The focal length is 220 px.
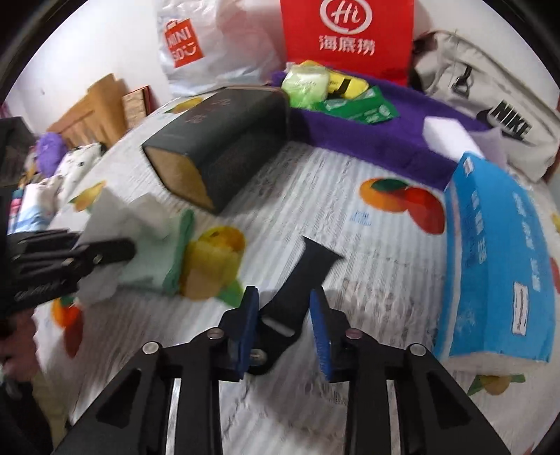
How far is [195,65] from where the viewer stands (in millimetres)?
269

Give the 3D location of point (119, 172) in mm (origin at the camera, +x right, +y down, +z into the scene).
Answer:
(-232, -92, 227)

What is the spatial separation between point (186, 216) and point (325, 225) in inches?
4.27

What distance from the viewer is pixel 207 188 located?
5.44 inches

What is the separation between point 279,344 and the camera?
0.111 m

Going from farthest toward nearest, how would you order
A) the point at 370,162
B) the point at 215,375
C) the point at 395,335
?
the point at 370,162, the point at 395,335, the point at 215,375

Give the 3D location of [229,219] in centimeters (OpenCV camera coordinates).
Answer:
(-4.3, -1.5, 16.5)

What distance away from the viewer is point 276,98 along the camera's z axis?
0.160 m

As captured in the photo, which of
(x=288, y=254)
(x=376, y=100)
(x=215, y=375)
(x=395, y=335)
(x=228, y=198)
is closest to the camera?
(x=215, y=375)

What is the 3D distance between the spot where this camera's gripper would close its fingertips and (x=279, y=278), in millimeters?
13

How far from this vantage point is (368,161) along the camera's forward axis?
18.9 cm

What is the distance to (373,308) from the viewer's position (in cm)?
11.9

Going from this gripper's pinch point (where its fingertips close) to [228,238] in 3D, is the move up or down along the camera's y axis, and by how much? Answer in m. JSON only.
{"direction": "up", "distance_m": 0.036}

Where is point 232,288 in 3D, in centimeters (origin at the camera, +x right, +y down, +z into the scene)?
(-3.3, 3.2, 13.3)

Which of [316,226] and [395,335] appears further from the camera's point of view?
[316,226]

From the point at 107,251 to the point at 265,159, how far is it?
0.503 feet

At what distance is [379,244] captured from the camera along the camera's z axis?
0.469 feet

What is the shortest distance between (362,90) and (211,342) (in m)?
0.325

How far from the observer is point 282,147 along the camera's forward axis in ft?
0.670

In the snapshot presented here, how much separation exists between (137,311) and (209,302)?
6.1 centimetres

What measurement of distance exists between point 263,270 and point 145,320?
9.2cm

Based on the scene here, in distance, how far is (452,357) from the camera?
2.86 inches

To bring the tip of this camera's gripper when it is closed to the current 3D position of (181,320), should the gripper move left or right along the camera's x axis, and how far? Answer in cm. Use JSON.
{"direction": "left", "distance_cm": 6.8}

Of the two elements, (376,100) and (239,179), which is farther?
(376,100)

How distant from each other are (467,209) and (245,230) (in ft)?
0.535

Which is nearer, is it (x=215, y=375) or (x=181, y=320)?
(x=215, y=375)

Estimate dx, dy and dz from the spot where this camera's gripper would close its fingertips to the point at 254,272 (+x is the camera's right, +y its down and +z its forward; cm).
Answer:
(-2.1, -1.4, 0.9)
